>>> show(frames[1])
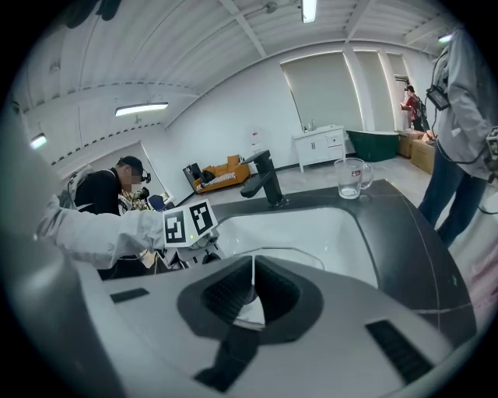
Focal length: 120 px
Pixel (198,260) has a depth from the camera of 0.2m.
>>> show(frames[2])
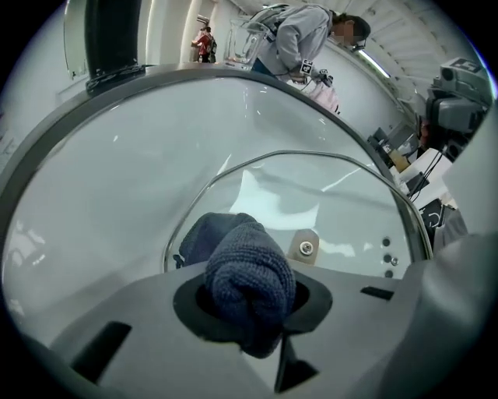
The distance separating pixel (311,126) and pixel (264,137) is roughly 0.1m.
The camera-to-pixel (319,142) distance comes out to 0.2m.
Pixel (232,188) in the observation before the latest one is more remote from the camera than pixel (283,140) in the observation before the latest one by 0.5m.
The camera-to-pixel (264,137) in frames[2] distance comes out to 0.2m.
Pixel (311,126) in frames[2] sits 0.2m from the camera.
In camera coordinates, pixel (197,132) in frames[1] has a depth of 3.1m.
